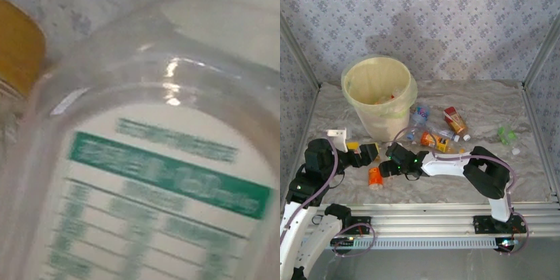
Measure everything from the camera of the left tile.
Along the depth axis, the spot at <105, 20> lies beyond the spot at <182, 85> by 69mm.
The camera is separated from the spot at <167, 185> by 70mm.
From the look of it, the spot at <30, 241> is 75mm from the camera.
